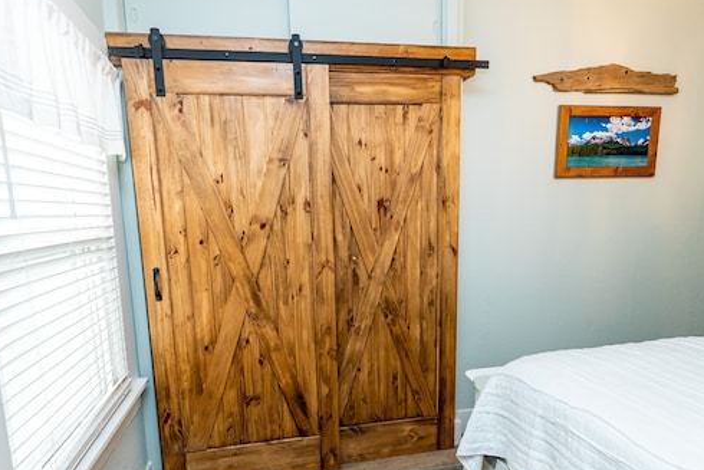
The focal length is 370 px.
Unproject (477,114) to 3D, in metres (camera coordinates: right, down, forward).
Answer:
(0.70, -0.67, 2.21)

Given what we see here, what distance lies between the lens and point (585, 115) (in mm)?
2353

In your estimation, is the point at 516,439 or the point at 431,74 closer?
the point at 516,439

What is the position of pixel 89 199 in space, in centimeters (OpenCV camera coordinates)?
(-104, -14, 141)

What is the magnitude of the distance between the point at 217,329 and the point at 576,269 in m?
2.21

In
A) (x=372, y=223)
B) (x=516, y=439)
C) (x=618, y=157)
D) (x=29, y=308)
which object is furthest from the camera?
(x=618, y=157)

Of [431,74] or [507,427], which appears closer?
[507,427]

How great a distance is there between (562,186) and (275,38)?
6.09 ft

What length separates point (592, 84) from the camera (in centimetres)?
236

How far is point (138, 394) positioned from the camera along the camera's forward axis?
5.42 feet

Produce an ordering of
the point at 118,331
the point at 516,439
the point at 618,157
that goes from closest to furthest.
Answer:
the point at 516,439 → the point at 118,331 → the point at 618,157

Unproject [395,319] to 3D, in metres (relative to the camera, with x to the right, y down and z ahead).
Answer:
(0.24, 0.48, 2.05)

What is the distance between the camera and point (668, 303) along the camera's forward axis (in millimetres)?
2637

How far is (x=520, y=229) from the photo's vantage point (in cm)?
232

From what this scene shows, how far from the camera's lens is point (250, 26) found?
194 cm

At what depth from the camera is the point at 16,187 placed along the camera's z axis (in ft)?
3.20

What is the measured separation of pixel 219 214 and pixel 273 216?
26 centimetres

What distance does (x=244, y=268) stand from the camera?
178 cm

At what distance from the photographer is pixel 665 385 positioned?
1243 mm

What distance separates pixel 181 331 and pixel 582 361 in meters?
1.74

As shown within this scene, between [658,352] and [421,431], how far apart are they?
1211mm

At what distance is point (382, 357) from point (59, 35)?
1.92m

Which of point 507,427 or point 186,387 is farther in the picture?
point 186,387
